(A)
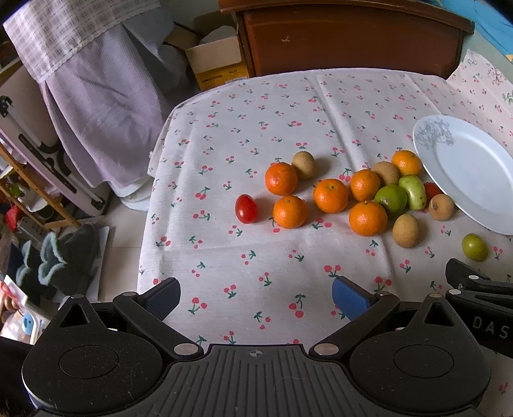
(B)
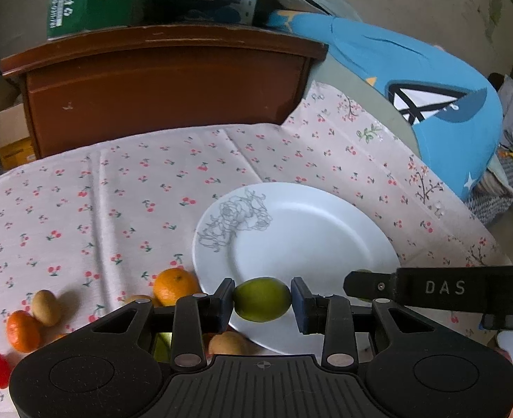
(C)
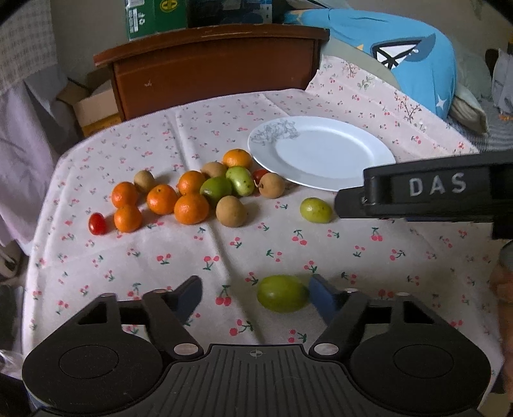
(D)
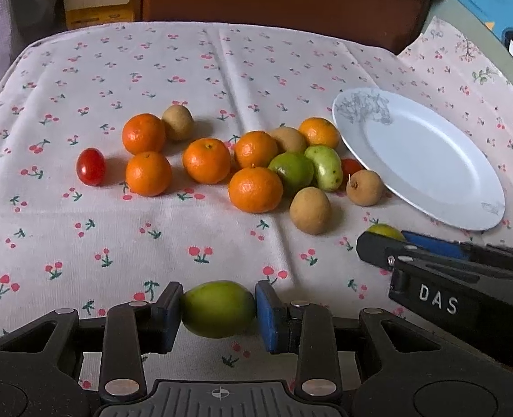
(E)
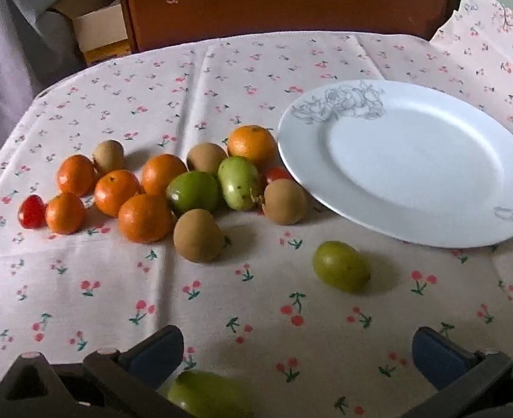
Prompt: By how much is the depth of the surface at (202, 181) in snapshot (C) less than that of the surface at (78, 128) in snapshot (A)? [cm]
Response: 17.0 cm

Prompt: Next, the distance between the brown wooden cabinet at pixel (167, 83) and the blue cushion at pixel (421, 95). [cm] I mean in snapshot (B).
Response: About 34.0 cm

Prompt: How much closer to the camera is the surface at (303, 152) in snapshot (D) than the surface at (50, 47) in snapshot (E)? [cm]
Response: 25.5 cm

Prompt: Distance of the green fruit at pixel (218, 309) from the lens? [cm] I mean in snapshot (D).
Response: About 13.4 cm

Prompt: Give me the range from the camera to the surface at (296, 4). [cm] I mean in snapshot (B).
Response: About 40.8 cm

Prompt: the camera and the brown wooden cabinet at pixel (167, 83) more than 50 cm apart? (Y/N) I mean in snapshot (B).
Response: N

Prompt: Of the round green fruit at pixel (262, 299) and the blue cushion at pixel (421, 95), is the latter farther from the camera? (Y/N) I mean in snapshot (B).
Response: Y

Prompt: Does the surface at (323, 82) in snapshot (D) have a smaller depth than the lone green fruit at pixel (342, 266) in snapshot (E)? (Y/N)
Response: N

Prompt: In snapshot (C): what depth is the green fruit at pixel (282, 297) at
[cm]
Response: About 15.1 cm

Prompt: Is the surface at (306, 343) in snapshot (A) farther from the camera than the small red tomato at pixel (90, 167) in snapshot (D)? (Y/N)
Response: N

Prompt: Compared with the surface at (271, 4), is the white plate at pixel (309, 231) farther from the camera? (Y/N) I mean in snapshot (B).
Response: N

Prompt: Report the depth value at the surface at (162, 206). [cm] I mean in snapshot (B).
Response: About 26.7 cm

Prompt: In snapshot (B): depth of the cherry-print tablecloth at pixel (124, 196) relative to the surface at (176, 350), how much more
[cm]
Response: About 20.2 cm

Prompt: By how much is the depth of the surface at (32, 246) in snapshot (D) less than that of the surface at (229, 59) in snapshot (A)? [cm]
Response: 29.3 cm

